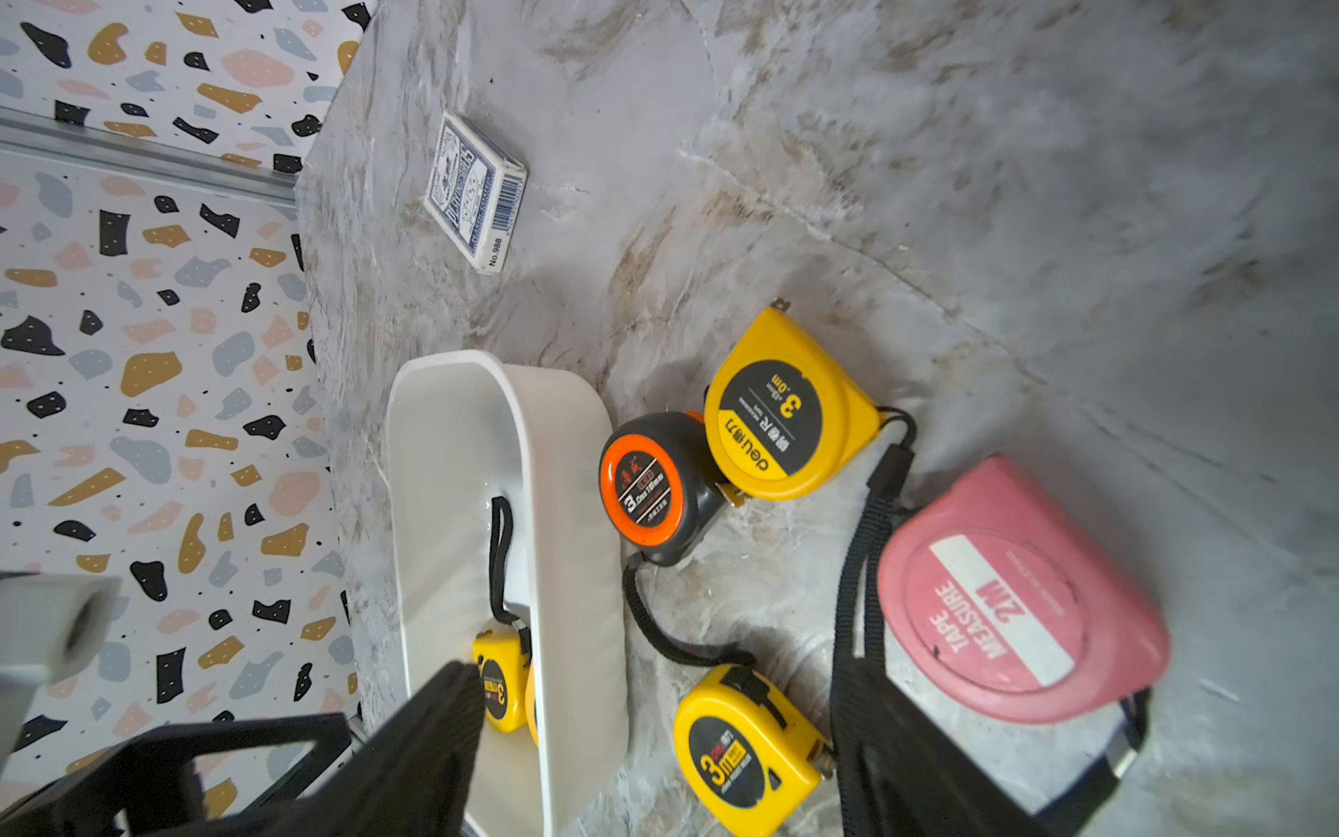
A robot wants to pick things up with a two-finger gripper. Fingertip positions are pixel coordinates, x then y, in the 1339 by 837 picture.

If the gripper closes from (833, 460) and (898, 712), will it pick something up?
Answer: No

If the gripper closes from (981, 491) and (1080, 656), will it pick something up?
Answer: No

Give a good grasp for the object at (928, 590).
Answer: [[900, 475], [1117, 730]]

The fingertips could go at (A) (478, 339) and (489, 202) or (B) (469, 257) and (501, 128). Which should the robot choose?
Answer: B

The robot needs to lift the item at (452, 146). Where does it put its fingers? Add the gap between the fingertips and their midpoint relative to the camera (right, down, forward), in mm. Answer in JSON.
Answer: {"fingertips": [[484, 276], [499, 128]], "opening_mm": 87, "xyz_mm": [-111, -130, 313]}

